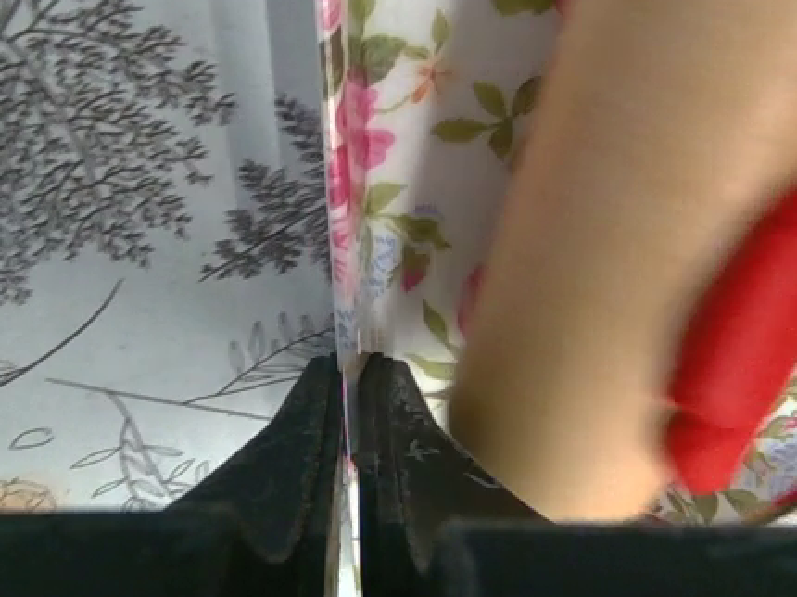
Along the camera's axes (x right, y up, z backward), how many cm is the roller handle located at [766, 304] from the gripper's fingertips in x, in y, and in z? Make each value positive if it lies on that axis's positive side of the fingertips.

(5.2, 1.5, 4.9)

